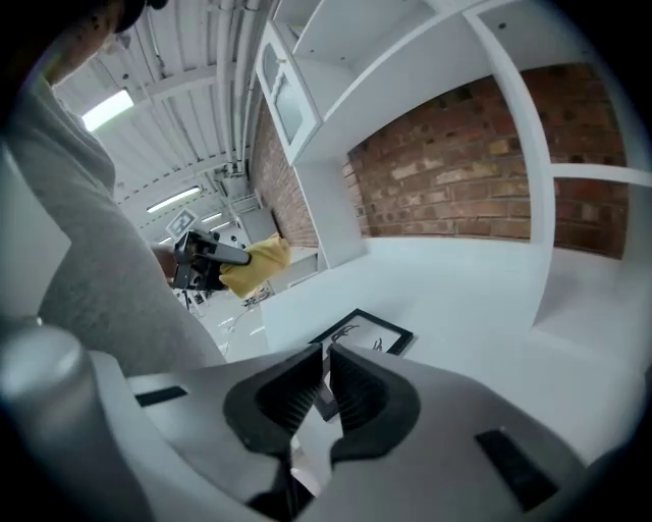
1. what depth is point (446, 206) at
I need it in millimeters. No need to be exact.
432 mm
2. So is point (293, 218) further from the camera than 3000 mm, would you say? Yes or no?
No
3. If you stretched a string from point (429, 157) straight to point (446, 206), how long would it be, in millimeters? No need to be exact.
180 mm
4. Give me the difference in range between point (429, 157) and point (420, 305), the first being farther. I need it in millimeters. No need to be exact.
86 mm
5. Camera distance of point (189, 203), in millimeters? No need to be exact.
2810 mm
